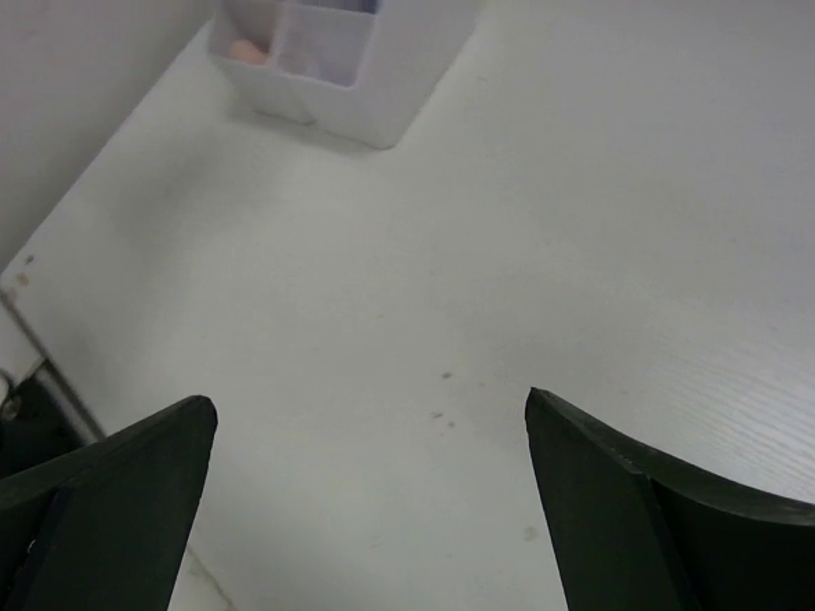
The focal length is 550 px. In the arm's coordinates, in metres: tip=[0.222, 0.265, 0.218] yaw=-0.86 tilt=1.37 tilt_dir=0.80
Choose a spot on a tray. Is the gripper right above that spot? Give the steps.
Tray: at (358, 83)
Going straight down, the gripper lands at: (514, 513)
Offset right in the image ≈ -0.062 m
Offset up in the image ≈ 0.288 m
Image right, in the arm's axes = (cos(yaw), sin(yaw)) = (cos(-0.86), sin(-0.86)) = (0.652, -0.758)
Image up, in the arm's axes = (-sin(yaw), cos(yaw)) = (0.758, 0.652)
Move = offset right × image right + offset up × image up = -0.062 × (0.652, -0.758) + 0.288 × (0.758, 0.652) = (0.178, 0.235) m
Target = tip + move = (0.222, 0.265) + (0.178, 0.235) = (0.400, 0.500) m
Length of the move = √(0.178² + 0.235²) = 0.295 m
Lined up (within 0.02 m)? 0.295 ≥ 0.02, so no
